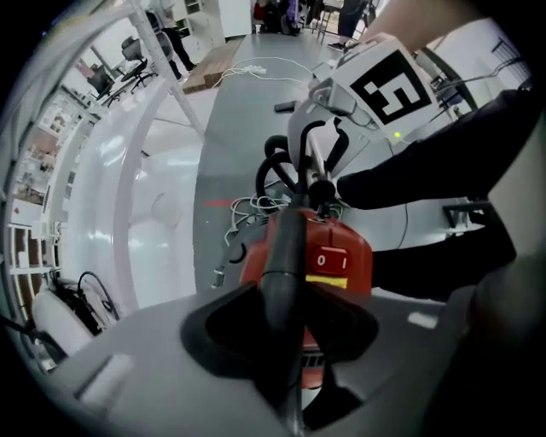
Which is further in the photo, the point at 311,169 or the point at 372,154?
the point at 372,154

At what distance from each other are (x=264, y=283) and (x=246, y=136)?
0.739 metres

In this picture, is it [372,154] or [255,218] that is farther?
[372,154]

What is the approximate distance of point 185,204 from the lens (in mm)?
646

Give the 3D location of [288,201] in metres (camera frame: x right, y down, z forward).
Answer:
(0.056, -0.075, 0.575)

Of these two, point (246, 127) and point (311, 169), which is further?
point (246, 127)

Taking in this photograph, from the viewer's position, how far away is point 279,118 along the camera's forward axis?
642 millimetres

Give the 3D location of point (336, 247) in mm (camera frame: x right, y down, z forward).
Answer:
(73, 36, 147)

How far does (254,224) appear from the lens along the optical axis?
23.7 centimetres

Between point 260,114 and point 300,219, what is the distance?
0.819 metres

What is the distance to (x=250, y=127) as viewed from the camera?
624 mm

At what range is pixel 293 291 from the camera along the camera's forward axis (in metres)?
0.078

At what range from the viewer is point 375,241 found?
618 millimetres

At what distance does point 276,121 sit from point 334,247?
2.526ft

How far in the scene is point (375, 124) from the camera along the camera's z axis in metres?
0.103

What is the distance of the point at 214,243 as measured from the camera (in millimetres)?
534

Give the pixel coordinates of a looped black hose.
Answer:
[277, 171]

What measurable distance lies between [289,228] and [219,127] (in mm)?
813
